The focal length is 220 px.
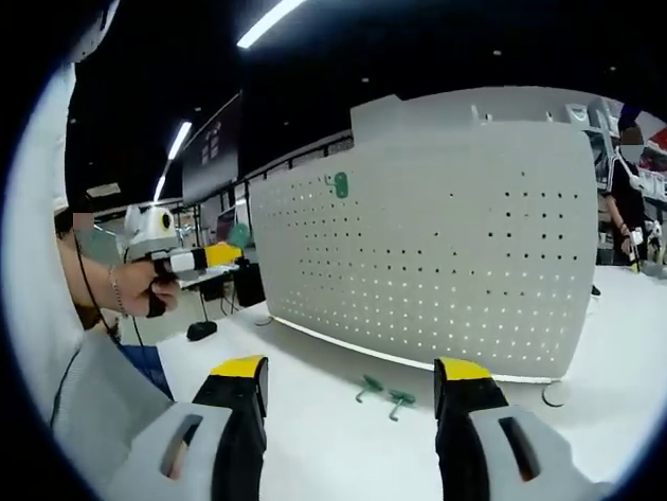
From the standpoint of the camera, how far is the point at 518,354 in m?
0.220

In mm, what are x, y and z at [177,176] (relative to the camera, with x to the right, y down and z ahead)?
(-3404, -1607, 3793)

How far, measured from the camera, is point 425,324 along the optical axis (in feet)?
1.046

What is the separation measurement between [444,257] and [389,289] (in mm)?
107

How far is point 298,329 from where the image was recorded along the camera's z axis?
1.757 ft

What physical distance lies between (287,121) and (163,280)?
363.2 cm

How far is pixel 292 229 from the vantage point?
1.568ft

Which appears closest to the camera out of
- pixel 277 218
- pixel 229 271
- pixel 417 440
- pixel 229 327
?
pixel 417 440

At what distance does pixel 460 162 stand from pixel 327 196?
0.234 meters

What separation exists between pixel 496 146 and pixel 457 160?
0.191 ft

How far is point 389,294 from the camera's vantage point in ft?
1.161

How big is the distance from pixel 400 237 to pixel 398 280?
0.067 metres

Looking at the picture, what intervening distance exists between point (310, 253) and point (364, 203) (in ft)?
0.534

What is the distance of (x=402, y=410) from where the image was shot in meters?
0.246

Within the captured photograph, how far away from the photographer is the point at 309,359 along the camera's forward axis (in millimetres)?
409

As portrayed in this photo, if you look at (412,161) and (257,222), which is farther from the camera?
(257,222)

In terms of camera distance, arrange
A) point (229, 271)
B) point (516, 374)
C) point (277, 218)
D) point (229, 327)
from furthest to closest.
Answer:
point (229, 271) → point (229, 327) → point (277, 218) → point (516, 374)

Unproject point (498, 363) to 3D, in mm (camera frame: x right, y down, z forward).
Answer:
(251, 175, 242)

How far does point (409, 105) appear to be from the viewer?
2.434 metres

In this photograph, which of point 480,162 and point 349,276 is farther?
point 349,276

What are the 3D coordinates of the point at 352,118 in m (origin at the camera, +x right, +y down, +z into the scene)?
(0.241, -1.916, 2.827)

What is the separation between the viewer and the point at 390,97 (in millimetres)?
2456

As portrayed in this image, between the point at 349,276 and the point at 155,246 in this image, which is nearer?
the point at 155,246
